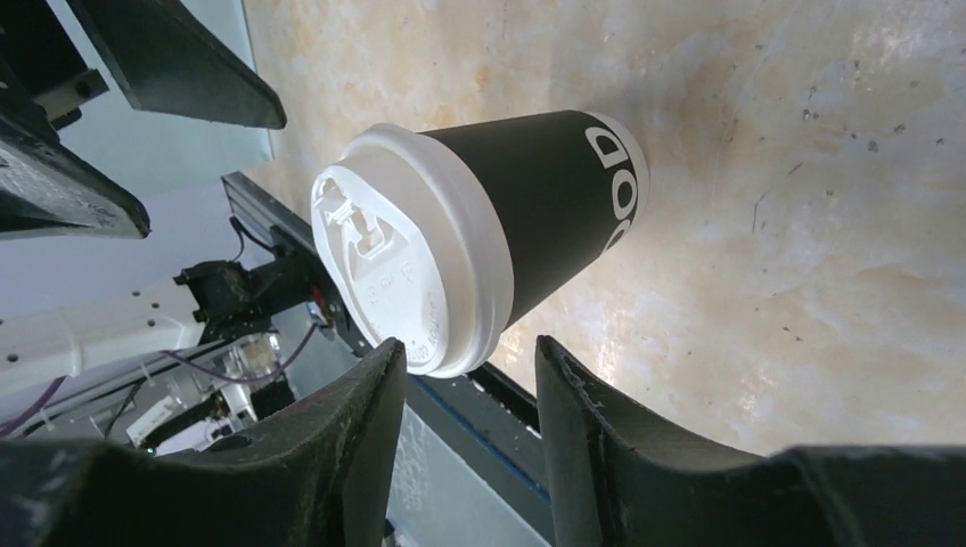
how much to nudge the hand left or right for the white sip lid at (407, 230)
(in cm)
Left by 1.7 cm
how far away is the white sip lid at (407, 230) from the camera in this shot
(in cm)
13.9 cm
